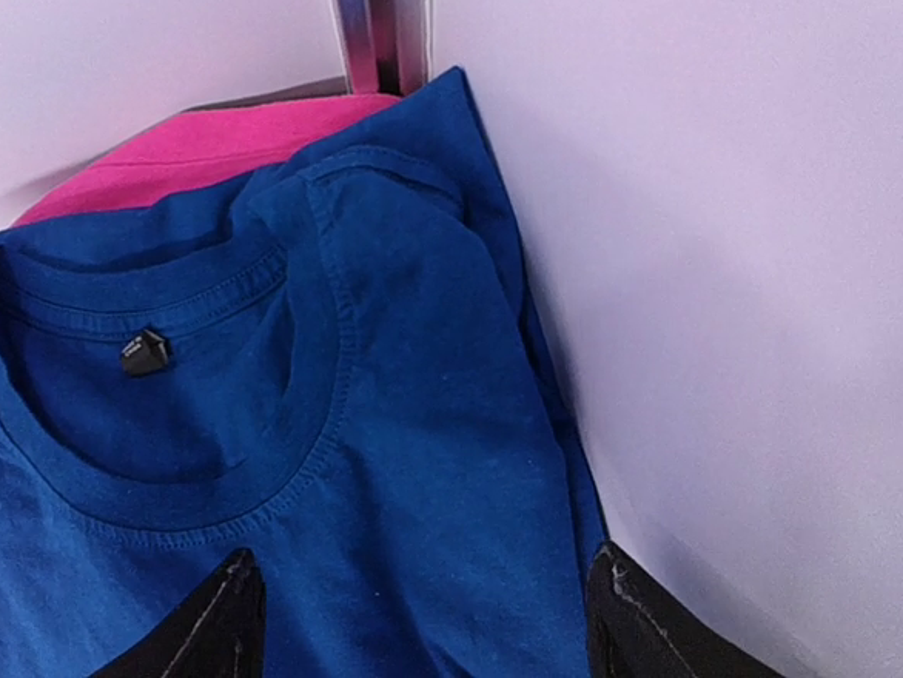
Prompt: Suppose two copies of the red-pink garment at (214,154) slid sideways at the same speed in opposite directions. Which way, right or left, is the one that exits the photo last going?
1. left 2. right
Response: 2

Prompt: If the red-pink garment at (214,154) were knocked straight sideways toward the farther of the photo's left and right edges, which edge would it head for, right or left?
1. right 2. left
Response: 1

